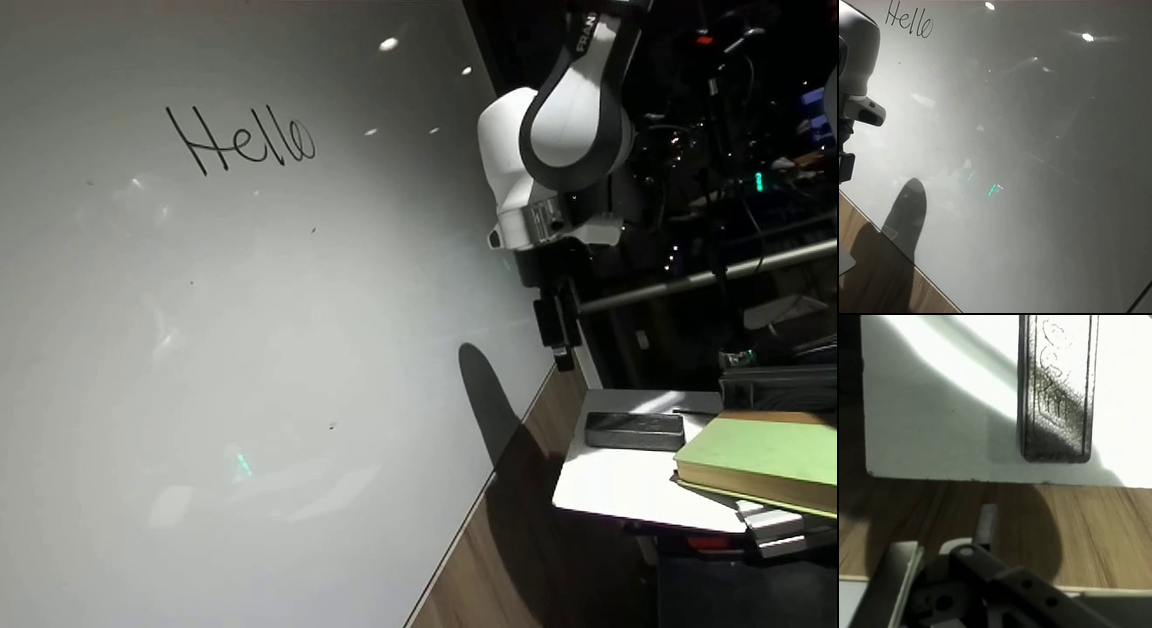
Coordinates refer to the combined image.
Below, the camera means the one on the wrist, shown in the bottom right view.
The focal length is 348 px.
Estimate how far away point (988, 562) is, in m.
0.108
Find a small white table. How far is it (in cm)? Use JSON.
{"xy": [928, 433], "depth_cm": 27.8}
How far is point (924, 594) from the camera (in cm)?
11.0
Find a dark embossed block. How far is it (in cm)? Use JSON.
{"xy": [1056, 389], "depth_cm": 25.9}
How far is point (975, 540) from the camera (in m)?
0.124
